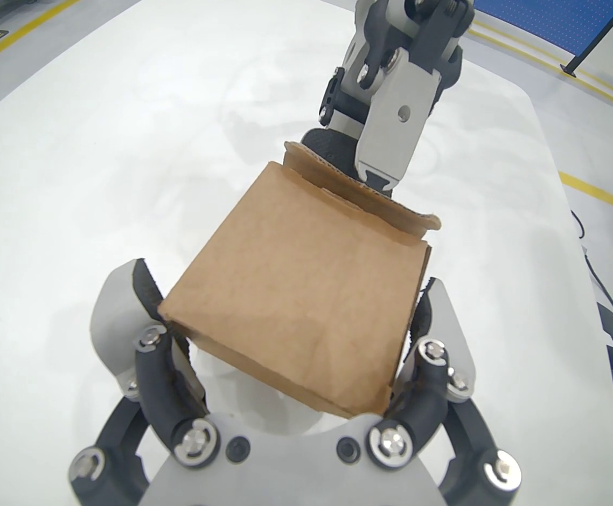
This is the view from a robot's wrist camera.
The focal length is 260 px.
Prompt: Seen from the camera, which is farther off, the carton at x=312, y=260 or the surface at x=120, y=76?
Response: The surface at x=120, y=76, by depth.

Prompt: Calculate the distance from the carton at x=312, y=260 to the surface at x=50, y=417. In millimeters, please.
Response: The distance is about 157 millimeters.

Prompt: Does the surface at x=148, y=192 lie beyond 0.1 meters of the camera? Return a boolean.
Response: true

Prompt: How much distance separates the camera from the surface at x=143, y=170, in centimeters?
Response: Roughly 19.7 centimeters from the viewpoint.

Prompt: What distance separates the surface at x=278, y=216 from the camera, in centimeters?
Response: Somewhere near 10.7 centimeters.

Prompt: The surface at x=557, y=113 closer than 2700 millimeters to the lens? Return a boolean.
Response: true

